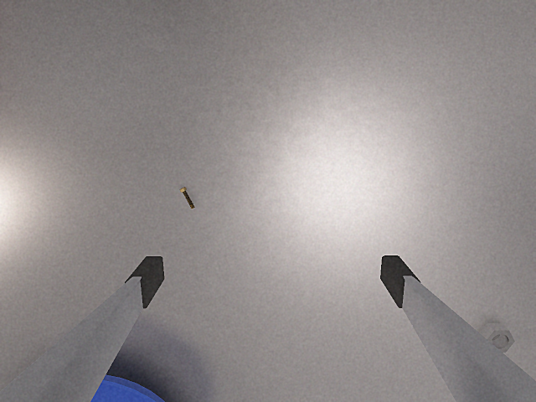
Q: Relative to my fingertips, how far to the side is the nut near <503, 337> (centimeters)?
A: 17.9 cm to the right or so.
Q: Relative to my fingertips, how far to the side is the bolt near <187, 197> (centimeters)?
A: 6.0 cm to the left or so.
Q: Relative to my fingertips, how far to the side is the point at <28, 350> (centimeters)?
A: 19.7 cm to the left or so.
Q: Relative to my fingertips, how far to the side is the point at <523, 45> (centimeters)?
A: 16.0 cm to the right or so.
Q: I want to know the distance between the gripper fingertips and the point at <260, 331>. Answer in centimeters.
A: roughly 13.8 cm
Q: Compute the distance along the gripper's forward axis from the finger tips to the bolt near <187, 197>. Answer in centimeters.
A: 9.3 cm in the pointing direction.
